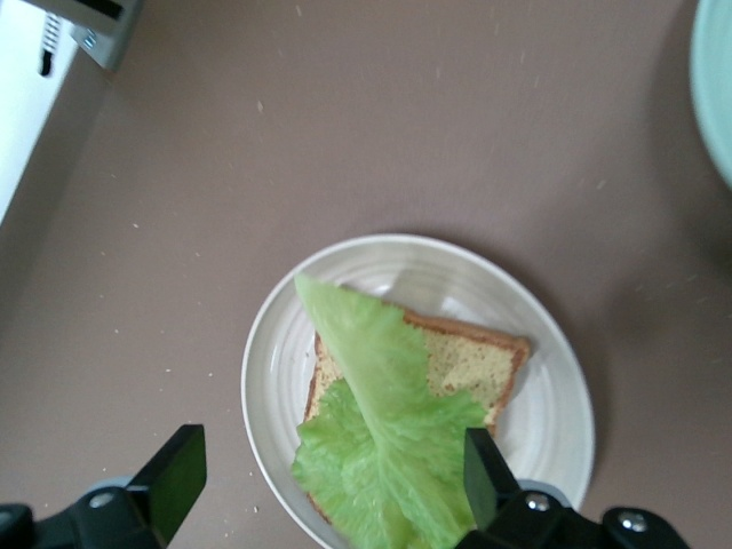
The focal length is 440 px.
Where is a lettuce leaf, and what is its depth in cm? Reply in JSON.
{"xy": [380, 452], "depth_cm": 21.7}
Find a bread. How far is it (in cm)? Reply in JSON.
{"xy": [476, 359], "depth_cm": 22.1}
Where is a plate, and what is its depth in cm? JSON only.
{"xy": [428, 275], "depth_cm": 23.6}
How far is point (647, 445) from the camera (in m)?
0.218
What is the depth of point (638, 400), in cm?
21.7
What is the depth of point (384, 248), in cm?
23.4
